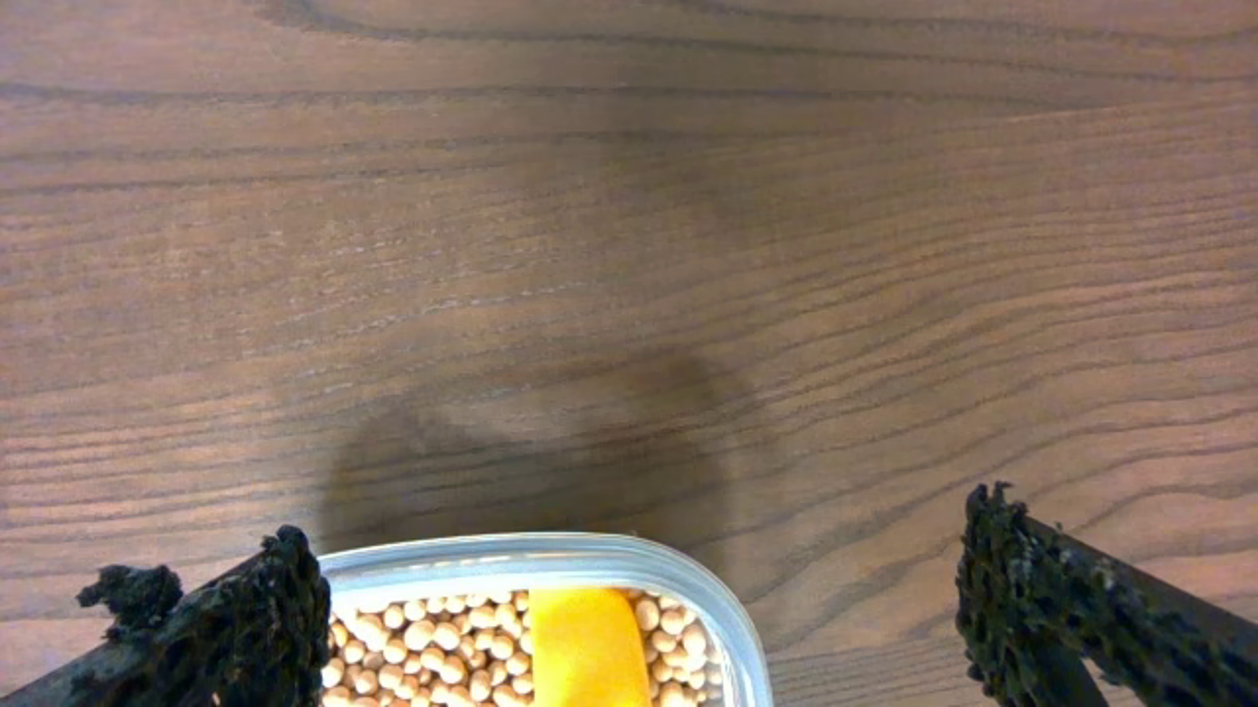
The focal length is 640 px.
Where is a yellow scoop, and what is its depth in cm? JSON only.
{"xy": [586, 639], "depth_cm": 17.0}
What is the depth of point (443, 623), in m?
0.175
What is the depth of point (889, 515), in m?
0.241
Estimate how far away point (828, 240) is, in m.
0.241
